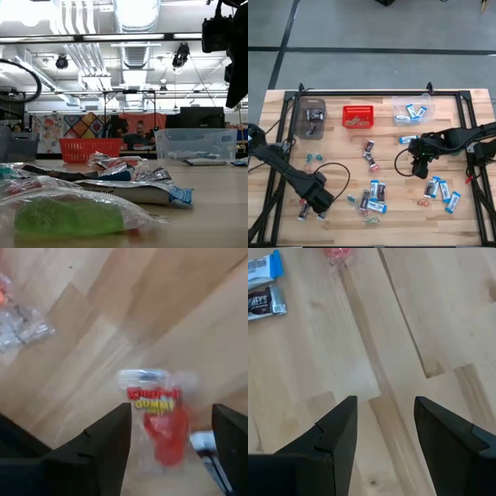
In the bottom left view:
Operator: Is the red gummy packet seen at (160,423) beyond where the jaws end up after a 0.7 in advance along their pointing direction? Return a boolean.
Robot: False
